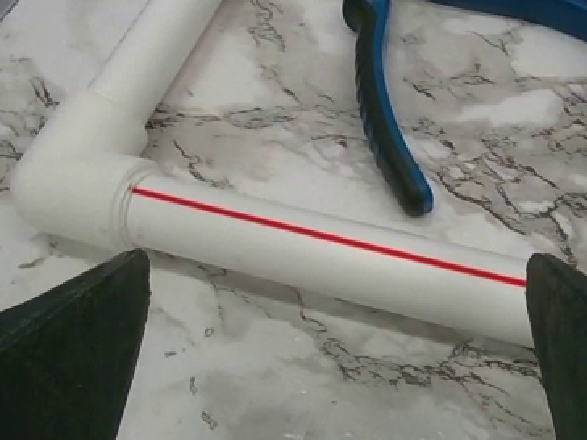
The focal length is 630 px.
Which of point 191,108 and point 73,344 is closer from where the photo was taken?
point 73,344

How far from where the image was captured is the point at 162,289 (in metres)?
0.23

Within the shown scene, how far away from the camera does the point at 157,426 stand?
0.20m

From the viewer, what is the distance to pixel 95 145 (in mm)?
225

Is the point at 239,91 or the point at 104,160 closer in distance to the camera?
the point at 104,160

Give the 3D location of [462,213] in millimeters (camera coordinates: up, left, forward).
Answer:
(2, -60, 219)

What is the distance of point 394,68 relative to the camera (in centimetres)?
25.9

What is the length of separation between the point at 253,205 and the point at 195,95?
0.282ft

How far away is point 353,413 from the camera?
19.3 centimetres

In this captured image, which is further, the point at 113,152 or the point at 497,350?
the point at 113,152

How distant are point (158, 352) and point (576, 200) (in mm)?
152

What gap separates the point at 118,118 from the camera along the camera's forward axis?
235 millimetres

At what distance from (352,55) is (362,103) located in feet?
0.14

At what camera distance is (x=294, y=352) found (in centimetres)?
20.6

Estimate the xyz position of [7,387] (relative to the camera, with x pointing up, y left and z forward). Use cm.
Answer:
(-2.4, 4.1, 9.7)

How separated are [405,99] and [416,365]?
0.11 meters

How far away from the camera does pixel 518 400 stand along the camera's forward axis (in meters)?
0.18

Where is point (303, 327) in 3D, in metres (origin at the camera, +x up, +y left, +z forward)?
(-0.035, -0.004, 0.209)

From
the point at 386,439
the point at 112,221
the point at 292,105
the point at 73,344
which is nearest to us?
the point at 73,344

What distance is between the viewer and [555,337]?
123mm

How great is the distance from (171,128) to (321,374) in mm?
121

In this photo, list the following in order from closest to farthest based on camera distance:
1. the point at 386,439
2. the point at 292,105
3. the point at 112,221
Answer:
the point at 386,439 < the point at 112,221 < the point at 292,105

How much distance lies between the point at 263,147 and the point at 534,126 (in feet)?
0.34
